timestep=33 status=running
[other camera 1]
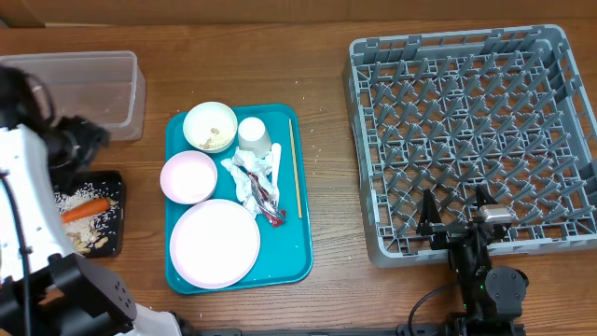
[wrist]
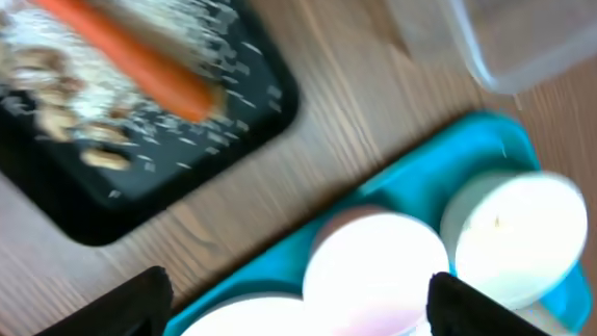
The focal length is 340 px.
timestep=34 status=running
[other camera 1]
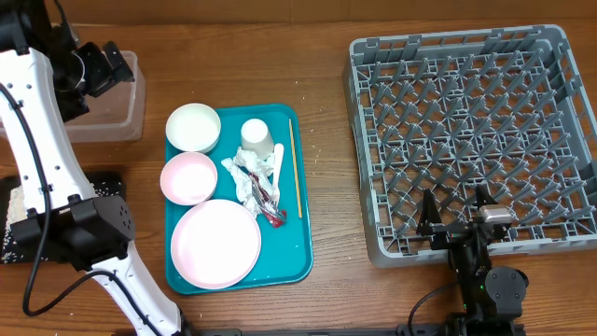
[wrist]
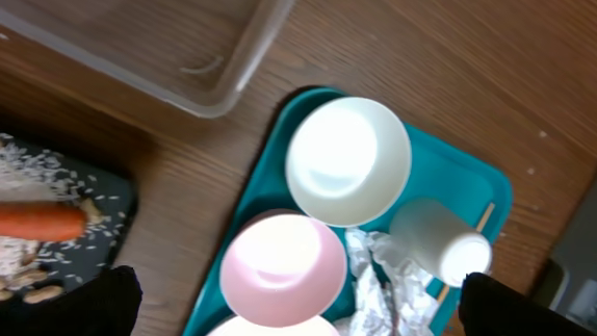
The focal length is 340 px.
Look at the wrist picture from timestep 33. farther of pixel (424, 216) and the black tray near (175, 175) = pixel (424, 216)
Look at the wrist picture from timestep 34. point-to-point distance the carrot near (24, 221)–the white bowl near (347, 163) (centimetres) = 28.6
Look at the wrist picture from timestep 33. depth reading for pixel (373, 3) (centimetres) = 24.7
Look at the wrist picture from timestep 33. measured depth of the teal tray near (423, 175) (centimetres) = 29.7
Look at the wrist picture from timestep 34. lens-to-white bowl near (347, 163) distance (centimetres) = 34.5
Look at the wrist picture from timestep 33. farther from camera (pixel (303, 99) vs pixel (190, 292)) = pixel (190, 292)
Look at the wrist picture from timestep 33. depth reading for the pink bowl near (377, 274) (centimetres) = 27.6
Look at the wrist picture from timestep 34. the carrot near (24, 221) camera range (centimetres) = 27.2
